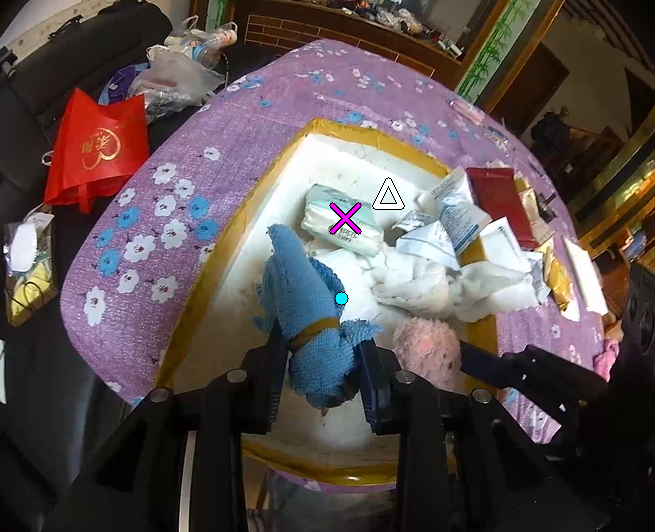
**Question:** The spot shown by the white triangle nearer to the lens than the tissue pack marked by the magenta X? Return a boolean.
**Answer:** false

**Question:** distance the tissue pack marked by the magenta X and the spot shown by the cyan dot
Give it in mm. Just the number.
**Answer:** 58

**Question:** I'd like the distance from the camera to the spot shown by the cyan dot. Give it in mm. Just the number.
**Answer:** 117

